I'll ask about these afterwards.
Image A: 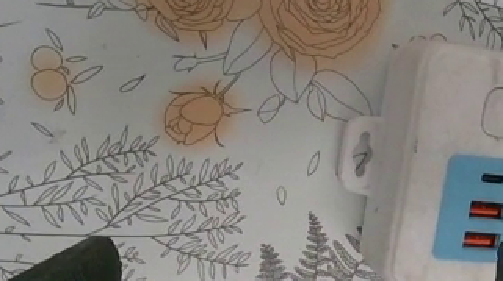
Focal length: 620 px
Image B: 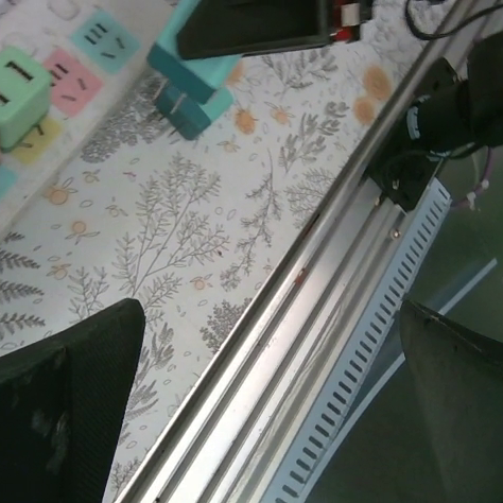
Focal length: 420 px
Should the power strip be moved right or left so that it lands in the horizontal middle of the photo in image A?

left

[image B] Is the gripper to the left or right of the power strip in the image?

right

